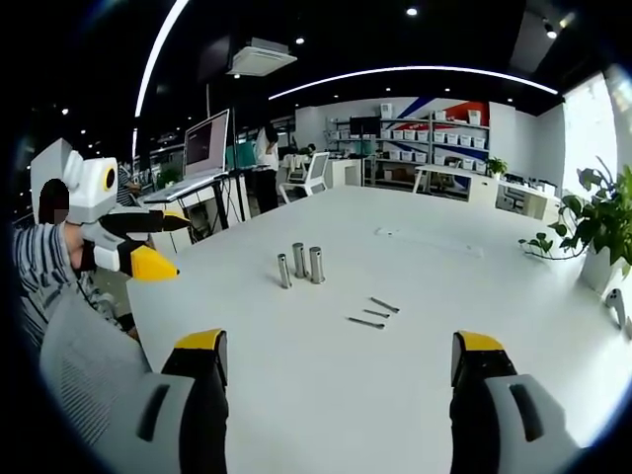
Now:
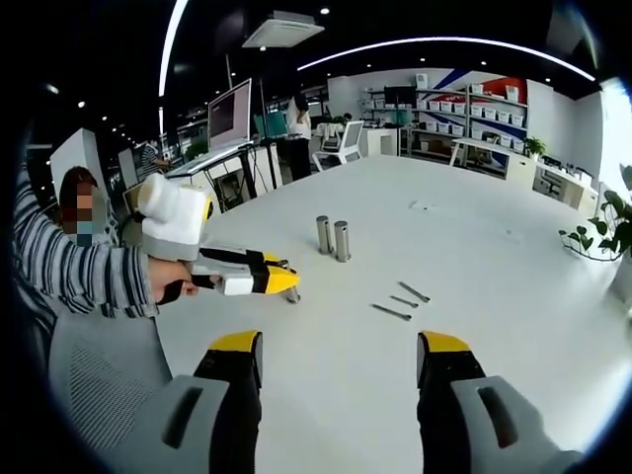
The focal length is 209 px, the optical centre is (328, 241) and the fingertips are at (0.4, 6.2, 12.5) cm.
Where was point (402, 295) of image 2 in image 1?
[374, 308]
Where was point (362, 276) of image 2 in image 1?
[336, 295]
